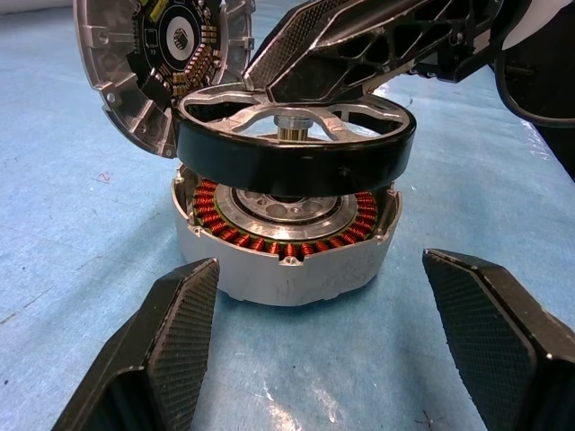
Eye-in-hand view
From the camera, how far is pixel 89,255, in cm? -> Approximately 14.7 cm.
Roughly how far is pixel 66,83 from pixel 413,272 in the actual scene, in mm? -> Roughly 307 mm.
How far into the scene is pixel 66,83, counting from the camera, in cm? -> It's 28.8 cm away.
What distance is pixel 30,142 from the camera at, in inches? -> 8.4 in, roughly.
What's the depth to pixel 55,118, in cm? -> Pixel 55,118 sits about 23.9 cm away.
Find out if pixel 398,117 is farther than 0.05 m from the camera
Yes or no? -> Yes
